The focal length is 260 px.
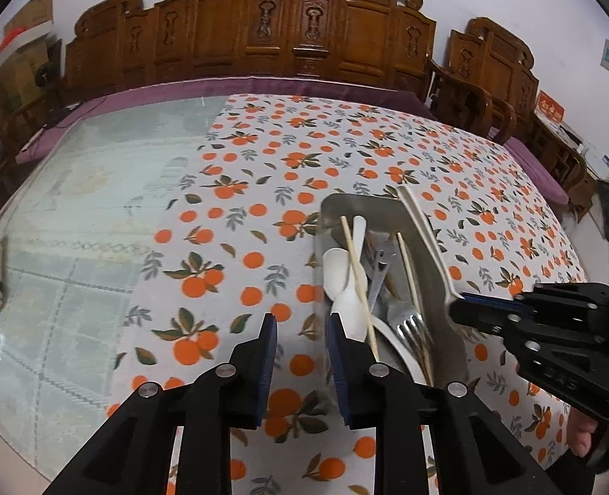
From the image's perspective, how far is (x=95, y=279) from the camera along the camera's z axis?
0.236m

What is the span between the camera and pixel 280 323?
23.1 centimetres

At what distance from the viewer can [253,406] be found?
2.67 inches

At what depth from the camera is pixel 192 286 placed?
243mm

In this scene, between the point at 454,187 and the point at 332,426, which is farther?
the point at 454,187

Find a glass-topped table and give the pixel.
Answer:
(92, 172)

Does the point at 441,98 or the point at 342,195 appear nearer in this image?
the point at 342,195

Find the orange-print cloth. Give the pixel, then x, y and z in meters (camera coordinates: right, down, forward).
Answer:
(261, 172), at (-0.061, -0.108, 0.361)

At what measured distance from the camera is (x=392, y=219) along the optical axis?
0.289 meters

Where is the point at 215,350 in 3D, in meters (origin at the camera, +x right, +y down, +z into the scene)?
(-0.079, 0.091, 0.208)

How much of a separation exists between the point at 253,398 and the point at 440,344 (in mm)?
205

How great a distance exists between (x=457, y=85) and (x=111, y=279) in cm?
117.1

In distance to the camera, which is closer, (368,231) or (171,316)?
(171,316)

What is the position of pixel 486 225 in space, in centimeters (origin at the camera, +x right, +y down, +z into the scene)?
(30.0, -3.9, 35.2)

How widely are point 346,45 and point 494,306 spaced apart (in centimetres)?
126.6

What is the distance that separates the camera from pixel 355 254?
0.825ft

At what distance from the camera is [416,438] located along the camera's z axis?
50mm

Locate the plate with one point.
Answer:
[424, 231]

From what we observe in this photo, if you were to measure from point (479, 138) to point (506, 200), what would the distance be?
32.1 centimetres

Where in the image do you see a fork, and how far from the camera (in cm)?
(411, 328), 20.5 cm

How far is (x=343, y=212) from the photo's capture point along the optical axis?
28.1cm
